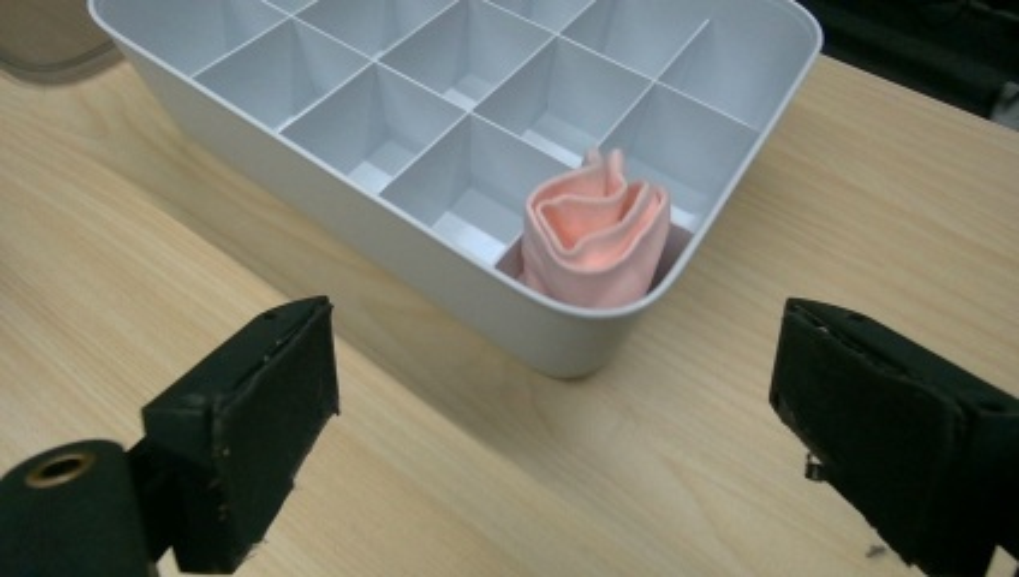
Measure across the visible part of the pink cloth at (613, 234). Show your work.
True size ≈ 5.6 cm
Endpoints: (526, 204), (663, 252)
Size in the image = √((663 − 526)² + (252 − 204)²) = 145 px
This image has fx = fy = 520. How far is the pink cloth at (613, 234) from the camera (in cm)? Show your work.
Depth = focal length × true size ÷ size in the image = 520 × 5.6 ÷ 145 = 20.1 cm
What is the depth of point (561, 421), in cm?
23.6
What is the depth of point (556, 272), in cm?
19.1
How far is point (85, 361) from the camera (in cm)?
23.8
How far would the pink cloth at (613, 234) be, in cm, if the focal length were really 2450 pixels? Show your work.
Depth = focal length × true size ÷ size in the image = 2450 × 5.6 ÷ 145 = 94.6 cm
